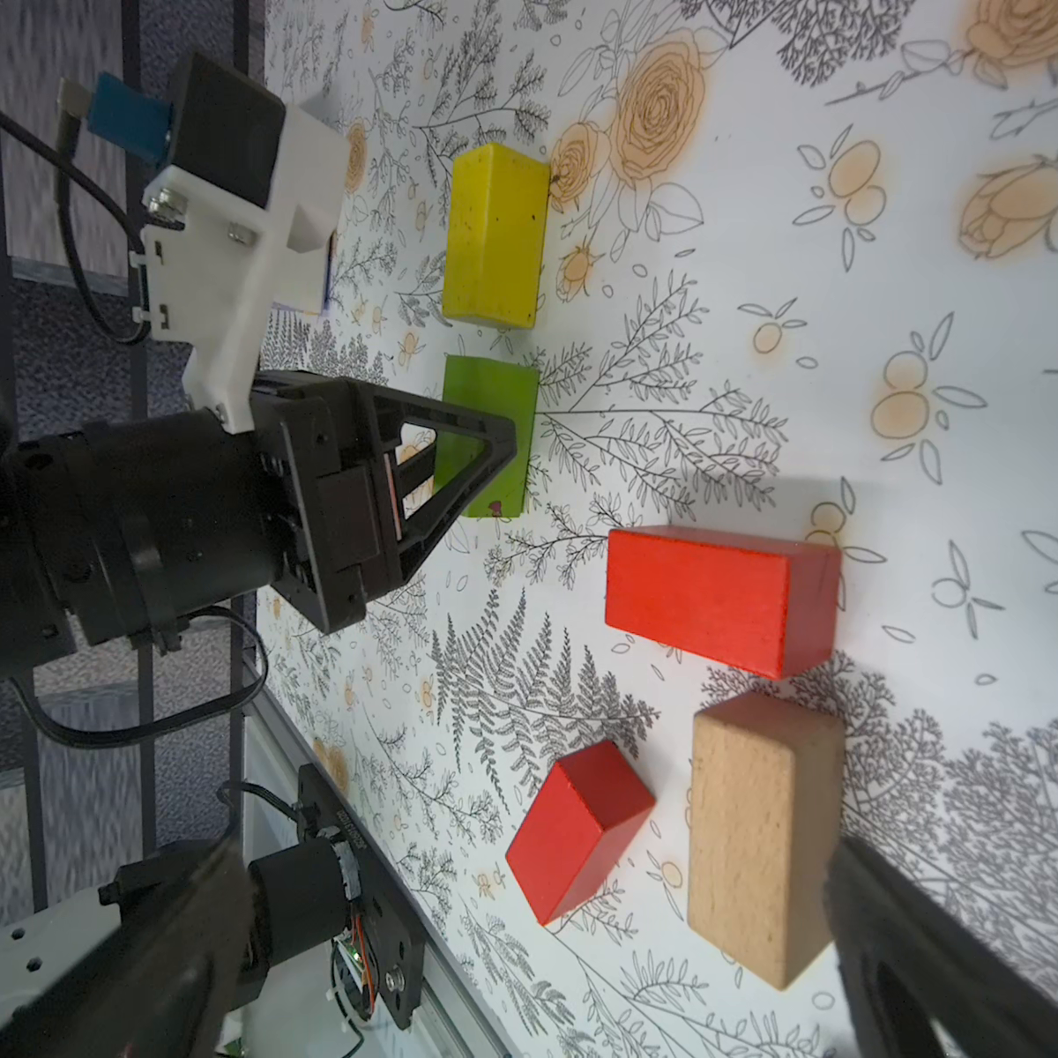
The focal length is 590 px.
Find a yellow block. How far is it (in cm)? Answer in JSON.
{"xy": [499, 182], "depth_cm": 22.9}
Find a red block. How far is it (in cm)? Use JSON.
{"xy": [728, 597], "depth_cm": 15.4}
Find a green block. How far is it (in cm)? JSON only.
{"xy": [494, 387], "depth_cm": 24.1}
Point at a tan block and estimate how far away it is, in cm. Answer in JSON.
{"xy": [770, 747], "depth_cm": 14.7}
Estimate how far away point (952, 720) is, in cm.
14.2
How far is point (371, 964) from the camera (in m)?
0.391
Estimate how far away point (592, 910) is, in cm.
24.0
